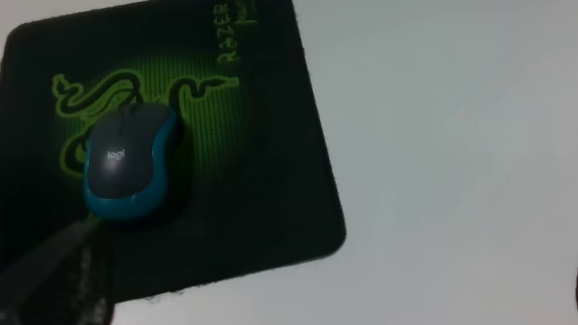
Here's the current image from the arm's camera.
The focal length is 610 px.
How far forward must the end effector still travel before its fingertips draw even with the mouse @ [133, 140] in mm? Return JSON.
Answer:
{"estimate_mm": 265}
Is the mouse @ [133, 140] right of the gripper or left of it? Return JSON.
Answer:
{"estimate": "left"}
